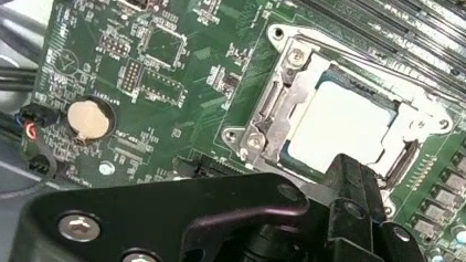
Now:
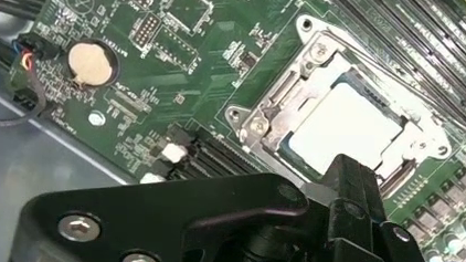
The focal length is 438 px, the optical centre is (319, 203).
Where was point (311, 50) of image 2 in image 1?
[288, 56]
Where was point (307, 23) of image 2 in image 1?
[278, 32]
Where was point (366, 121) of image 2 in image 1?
[358, 113]
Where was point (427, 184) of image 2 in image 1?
[437, 161]
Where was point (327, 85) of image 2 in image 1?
[311, 87]
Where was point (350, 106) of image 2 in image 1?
[339, 102]
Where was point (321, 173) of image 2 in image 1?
[323, 173]
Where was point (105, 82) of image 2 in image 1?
[106, 133]
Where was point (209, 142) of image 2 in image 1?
[212, 167]
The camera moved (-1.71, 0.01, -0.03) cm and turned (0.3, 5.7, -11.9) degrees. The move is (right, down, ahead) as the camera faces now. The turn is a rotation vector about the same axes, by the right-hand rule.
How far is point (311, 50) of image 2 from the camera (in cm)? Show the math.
Match in image 1: (288, 56)
Lens distortion: small
Without the rotation = (288, 56) rotated by (-0.3, -5.7, 11.9) degrees = (275, 50)
Parallax in x = 275 - 311 = -36 px
Pixels from centre = 275 - 319 = -44 px
Depth = (focal length * move right - pixels from centre * move ahead) / parallax = (438 * (-1.71) - (-44) * (-0.03)) / (-36) = (-748.98 - 1.32) / (-36) = -750.3 / (-36) = 20.8 cm
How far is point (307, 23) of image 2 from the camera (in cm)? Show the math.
Match in image 1: (278, 32)
Lens distortion: small
Without the rotation = (278, 32) rotated by (-0.3, -5.7, 11.9) degrees = (270, 24)
Parallax in x = 270 - 307 = -37 px
Pixels from centre = 270 - 319 = -49 px
Depth = (focal length * move right - pixels from centre * move ahead) / parallax = (438 * (-1.71) - (-49) * (-0.03)) / (-37) = (-748.98 - 1.47) / (-37) = -750.45 / (-37) = 20.3 cm
